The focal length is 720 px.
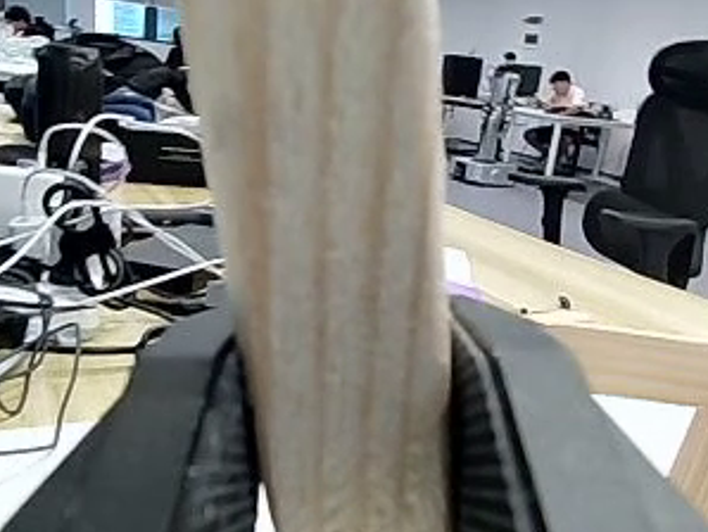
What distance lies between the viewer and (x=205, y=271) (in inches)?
22.17

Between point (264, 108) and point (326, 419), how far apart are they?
33 mm

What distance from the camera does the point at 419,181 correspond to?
0.232 feet

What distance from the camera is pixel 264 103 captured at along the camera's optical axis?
0.070 m

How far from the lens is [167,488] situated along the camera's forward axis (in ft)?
0.198

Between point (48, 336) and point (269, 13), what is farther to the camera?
point (48, 336)

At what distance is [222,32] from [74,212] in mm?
513

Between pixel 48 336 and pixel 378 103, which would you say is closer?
pixel 378 103

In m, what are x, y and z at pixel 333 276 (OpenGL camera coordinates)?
(-0.002, -0.001, -0.073)

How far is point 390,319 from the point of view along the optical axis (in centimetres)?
7.4

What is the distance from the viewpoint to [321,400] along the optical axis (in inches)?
3.00

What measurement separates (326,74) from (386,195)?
0.013 m

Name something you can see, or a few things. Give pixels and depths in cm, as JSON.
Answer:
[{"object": "leg", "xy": [329, 184], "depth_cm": 7.1}]

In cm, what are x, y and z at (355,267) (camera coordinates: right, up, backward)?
(0.0, 0.0, -7.3)

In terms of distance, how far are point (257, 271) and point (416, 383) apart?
0.020 m

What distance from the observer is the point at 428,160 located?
0.071 m

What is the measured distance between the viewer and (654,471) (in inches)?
2.38
